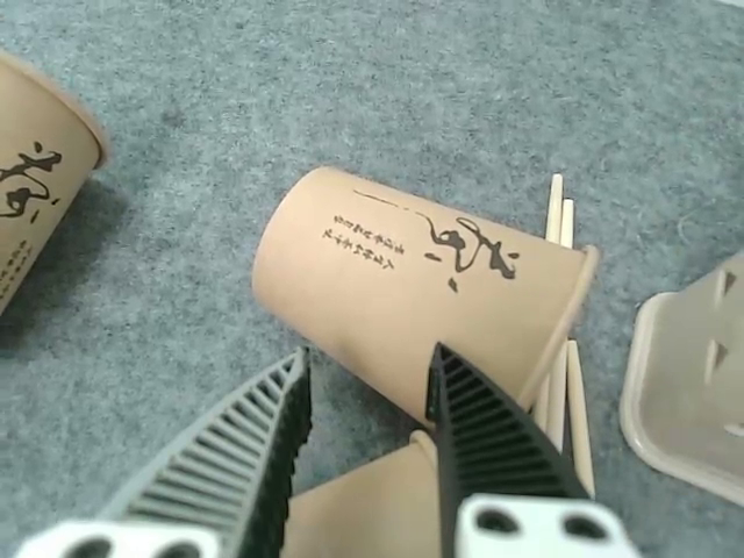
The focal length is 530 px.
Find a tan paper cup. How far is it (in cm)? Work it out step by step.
Position in the image: (380, 272)
Endpoints: (256, 258), (557, 349)
Span in pixels = sqrt((557 - 256)^2 + (349 - 258)^2) = 314 px
Real span: about 8.8 cm
Distance from the camera = focal length * real span / span in pixels = 530 * 8.8 / 314 = 14.9 cm
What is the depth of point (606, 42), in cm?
26.9
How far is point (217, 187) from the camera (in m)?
0.224
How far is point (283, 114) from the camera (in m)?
0.240
